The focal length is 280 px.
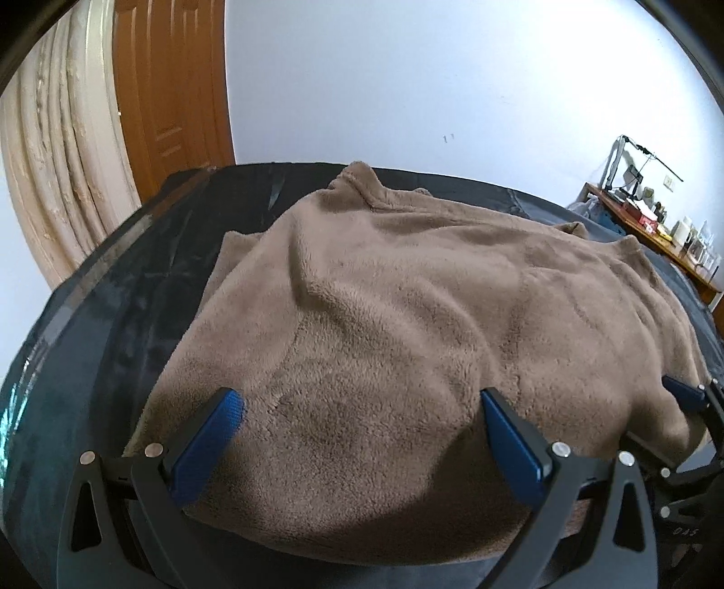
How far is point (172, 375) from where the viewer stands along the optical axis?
92 millimetres

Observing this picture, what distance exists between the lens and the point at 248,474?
77mm

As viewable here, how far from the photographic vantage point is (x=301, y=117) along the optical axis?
1307 millimetres

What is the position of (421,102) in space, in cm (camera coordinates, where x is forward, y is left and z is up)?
(115.1, -36.2, 110.4)

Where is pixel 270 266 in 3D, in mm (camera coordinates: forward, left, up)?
(140, 46, 20)

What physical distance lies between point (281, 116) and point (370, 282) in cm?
168.9

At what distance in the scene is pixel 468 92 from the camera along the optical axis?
3.413 feet

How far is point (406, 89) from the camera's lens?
1.115 m

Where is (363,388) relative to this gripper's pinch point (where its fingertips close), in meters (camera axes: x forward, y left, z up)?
(-0.039, -0.003, 0.006)

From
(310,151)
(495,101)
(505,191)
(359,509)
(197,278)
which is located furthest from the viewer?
(310,151)

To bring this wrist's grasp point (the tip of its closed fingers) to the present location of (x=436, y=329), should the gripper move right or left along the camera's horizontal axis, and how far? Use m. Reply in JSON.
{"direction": "right", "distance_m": 0.034}

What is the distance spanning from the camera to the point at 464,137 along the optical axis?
4.061 feet

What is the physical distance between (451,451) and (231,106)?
184.4 cm

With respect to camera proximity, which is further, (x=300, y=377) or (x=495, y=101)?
(x=495, y=101)

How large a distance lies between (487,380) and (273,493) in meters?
0.090

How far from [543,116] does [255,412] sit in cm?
179.8

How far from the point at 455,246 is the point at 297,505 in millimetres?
175

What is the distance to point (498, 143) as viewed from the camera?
1.204 metres

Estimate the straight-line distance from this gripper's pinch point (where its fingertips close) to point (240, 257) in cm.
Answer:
10.6

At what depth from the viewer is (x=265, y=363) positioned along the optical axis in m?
0.105

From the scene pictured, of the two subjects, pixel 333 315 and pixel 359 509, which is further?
pixel 333 315

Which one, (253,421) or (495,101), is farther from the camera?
(495,101)

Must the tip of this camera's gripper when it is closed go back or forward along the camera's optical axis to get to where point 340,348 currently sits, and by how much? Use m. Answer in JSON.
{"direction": "back", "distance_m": 0.025}

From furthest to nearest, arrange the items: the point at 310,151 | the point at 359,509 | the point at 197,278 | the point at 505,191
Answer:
the point at 310,151 > the point at 505,191 > the point at 197,278 > the point at 359,509

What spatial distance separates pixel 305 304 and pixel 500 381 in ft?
0.302

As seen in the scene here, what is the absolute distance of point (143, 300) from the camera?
16.8 cm

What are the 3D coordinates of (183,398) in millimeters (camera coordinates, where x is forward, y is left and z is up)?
(88, 69, -37)
